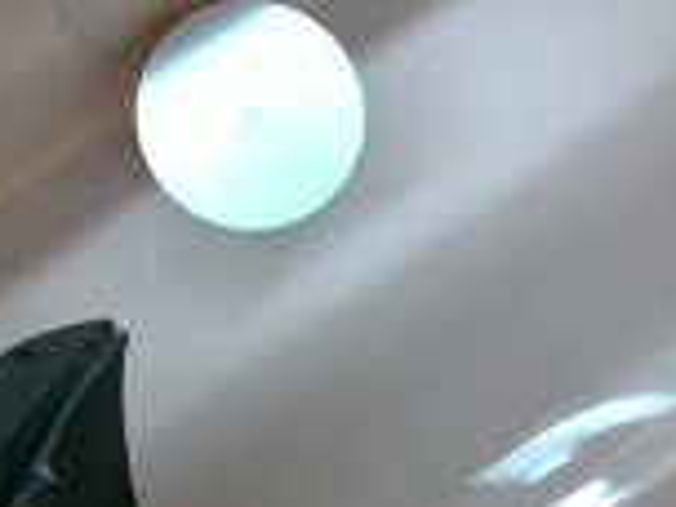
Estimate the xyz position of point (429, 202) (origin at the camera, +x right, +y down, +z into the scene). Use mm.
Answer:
(22, -12, 231)

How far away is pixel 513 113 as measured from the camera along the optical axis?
234mm

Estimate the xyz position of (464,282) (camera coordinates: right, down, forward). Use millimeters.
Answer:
(30, 7, 231)

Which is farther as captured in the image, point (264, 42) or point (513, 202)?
point (513, 202)

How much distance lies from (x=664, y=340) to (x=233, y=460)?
0.360ft

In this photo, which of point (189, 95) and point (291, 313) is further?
point (291, 313)

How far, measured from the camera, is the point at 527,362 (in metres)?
0.23

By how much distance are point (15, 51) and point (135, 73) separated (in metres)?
0.05

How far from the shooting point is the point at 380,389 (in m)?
0.23

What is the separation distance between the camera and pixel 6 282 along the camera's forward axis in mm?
218

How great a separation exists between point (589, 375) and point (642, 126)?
63 mm

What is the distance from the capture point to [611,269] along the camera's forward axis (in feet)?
0.77

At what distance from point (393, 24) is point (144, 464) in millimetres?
118

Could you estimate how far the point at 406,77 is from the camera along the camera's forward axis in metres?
0.23

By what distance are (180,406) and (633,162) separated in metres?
0.12

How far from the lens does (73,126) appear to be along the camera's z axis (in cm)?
22.1

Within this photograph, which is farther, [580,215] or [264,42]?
[580,215]

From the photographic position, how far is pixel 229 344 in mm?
224

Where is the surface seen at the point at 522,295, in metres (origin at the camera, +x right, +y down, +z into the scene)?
(0.045, 0.010, 0.233)

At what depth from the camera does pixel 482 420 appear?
0.757 ft

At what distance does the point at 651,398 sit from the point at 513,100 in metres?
0.08
